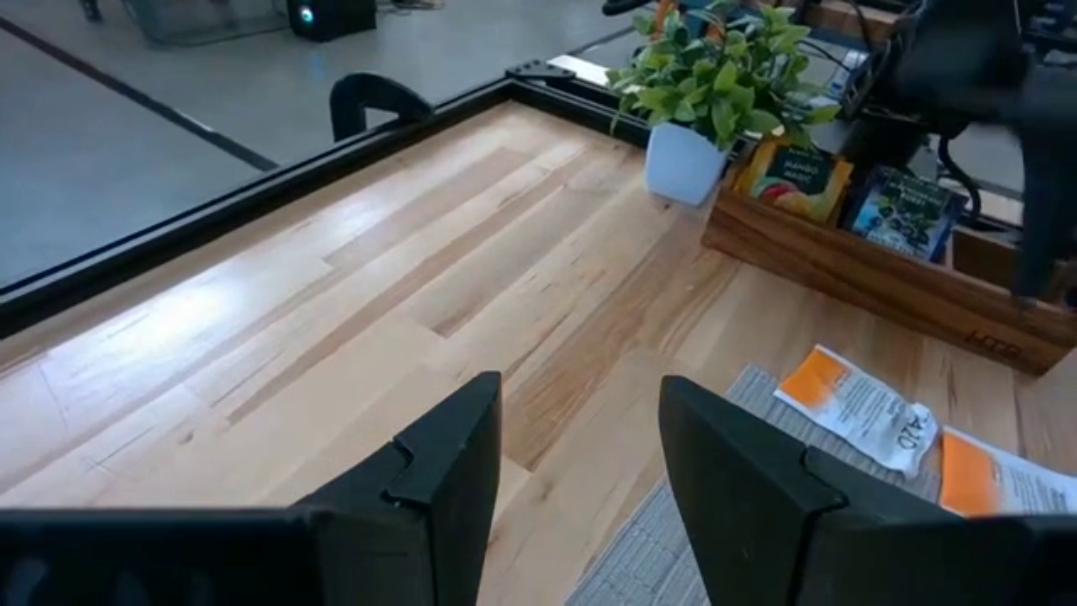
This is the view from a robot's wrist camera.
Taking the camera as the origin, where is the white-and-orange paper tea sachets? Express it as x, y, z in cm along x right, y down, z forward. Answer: (18.8, 5.9, 32.4)
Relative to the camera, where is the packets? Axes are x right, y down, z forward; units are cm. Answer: (25.8, -7.0, 38.7)
